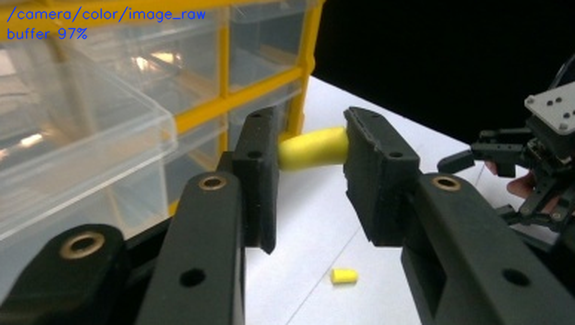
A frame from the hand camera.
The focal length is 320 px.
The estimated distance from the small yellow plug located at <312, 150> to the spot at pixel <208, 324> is 2.4 inches.
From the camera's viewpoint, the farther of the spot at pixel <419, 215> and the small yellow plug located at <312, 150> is the small yellow plug located at <312, 150>.
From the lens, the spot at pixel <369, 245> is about 13.6 inches away.
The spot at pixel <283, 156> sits 3.9 inches from the camera.
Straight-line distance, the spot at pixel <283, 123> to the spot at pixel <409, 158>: 13.8 inches.
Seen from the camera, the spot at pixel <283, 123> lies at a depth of 16.8 inches.
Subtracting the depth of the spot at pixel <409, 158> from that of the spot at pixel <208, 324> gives -1.4 inches.
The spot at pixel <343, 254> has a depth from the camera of 13.0 inches.
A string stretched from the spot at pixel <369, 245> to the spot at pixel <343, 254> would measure 1.3 inches.
